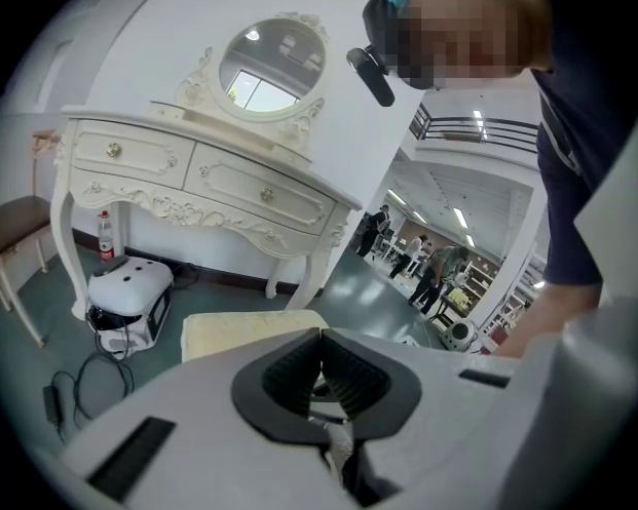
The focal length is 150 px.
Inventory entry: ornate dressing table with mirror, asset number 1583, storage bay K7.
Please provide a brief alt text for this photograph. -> Gripper view of an indoor room with furniture and people
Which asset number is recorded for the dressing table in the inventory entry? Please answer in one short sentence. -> The recorded asset number is 1583.
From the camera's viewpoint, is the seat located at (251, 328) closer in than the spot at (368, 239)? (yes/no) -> Yes.
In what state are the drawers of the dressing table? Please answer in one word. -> Closed
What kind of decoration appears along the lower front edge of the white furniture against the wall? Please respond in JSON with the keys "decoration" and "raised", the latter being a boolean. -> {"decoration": "ornate carved scrollwork", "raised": true}
